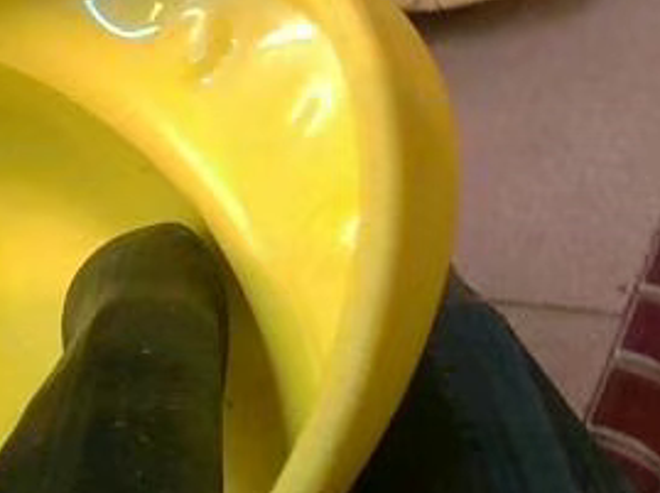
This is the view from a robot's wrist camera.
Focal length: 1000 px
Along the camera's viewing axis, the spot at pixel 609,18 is 0.322 metres out.
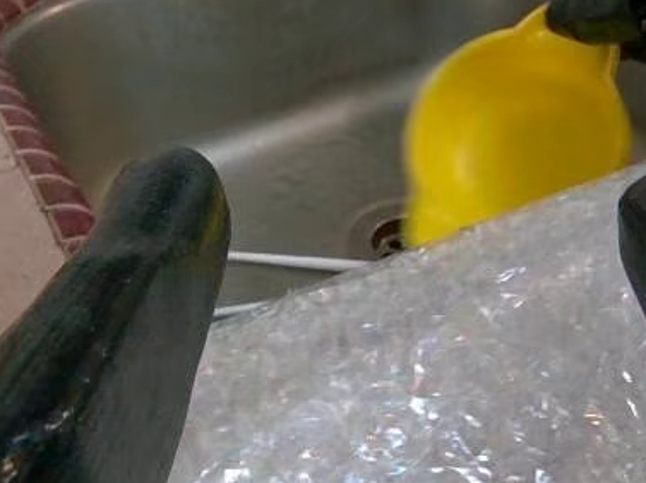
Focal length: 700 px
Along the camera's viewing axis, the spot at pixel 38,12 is 0.389 metres out.
